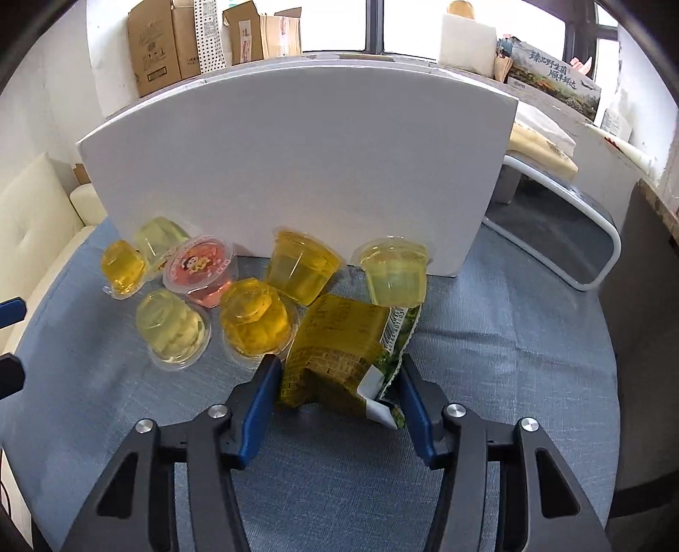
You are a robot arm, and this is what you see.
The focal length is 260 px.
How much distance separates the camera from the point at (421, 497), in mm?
85 mm
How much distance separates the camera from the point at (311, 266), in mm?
132 mm
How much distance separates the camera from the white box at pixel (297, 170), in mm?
117 mm
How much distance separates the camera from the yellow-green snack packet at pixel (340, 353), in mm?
101 mm
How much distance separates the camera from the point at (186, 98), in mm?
85 mm
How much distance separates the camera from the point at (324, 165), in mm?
113 mm
